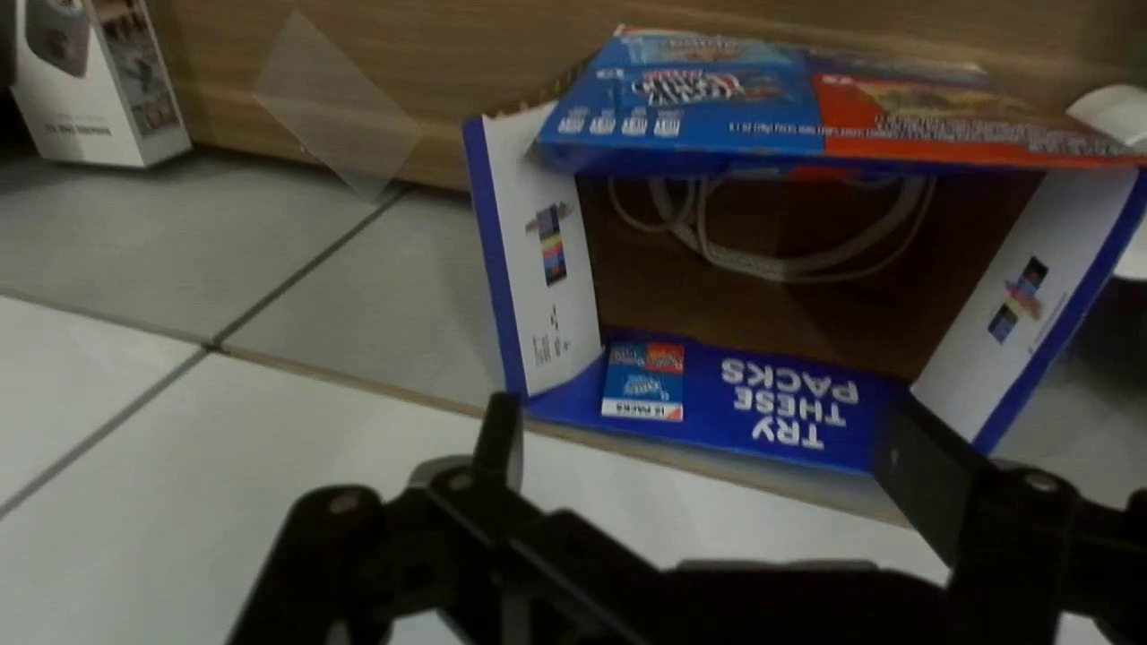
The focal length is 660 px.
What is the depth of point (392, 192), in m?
0.587
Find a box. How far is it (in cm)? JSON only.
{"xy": [993, 283], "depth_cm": 32.3}
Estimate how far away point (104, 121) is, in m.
0.554
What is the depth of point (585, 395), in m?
0.374
